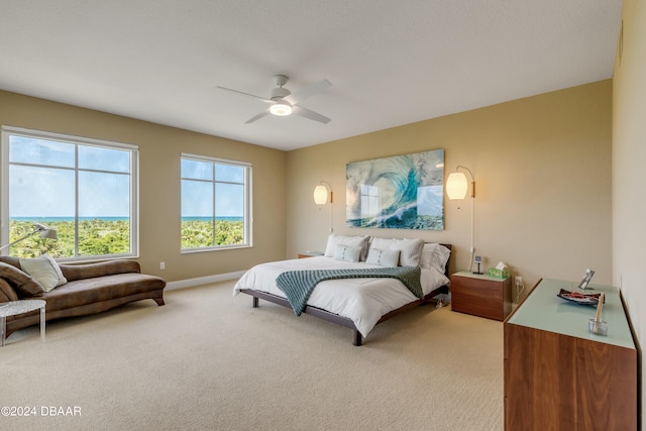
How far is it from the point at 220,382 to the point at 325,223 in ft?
13.7

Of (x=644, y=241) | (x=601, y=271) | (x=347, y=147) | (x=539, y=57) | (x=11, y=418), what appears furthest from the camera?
(x=347, y=147)

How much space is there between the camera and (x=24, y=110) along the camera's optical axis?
389cm

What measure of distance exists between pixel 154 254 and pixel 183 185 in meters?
1.32

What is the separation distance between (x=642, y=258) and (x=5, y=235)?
237 inches

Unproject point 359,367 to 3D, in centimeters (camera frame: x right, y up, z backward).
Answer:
(32, -132, -259)

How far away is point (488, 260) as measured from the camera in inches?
165

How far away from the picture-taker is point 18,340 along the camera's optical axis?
10.0 ft

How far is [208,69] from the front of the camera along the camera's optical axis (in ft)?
10.2

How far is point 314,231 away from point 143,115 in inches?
146

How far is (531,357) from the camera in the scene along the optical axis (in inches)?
62.3

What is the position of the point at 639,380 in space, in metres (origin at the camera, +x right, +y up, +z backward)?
(1.43, -0.74, -1.35)

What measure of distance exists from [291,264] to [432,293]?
202 cm

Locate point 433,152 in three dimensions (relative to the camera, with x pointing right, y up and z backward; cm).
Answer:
(172, 98, -467)

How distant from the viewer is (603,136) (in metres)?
3.36

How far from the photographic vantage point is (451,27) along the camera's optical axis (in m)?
2.43

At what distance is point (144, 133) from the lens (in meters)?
4.92

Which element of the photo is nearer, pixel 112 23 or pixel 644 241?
pixel 644 241

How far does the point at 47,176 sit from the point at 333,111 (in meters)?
4.12

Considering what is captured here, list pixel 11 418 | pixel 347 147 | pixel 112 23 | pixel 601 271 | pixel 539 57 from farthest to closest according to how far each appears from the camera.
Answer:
pixel 347 147 → pixel 601 271 → pixel 539 57 → pixel 112 23 → pixel 11 418

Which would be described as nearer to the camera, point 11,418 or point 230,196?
point 11,418

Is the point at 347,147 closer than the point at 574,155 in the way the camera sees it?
No

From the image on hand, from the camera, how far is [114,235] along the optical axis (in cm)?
474
